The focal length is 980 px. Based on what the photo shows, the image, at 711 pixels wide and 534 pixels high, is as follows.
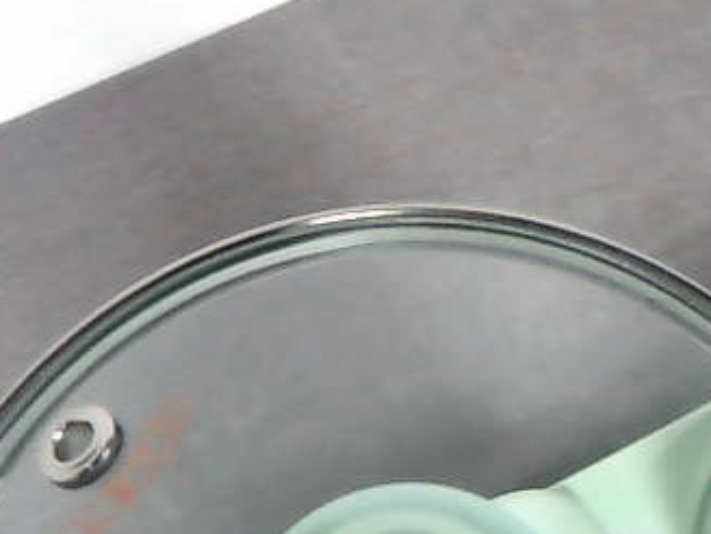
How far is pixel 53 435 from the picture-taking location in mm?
167

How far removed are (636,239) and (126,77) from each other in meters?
0.276

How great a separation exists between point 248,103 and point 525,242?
37.0cm

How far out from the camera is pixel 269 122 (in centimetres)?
51.3

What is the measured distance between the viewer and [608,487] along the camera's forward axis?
1.154ft

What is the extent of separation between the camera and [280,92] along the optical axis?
1.714 ft

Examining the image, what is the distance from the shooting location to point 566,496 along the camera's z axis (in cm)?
35.1

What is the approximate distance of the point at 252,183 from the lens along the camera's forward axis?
1.625 feet

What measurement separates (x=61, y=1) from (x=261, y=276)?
35.7cm

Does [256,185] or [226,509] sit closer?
[226,509]

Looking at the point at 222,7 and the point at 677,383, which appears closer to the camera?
the point at 677,383

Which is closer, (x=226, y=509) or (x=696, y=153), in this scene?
(x=226, y=509)

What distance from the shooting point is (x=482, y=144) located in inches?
19.50

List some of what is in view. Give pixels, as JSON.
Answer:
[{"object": "glass lid", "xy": [345, 398]}]

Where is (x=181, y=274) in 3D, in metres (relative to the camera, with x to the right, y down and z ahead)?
(-0.030, 0.001, 0.170)

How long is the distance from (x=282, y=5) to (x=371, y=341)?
222 mm

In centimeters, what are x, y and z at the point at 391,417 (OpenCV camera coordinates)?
(1.5, 6.5, 42.0)

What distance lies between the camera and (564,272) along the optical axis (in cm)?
16.8
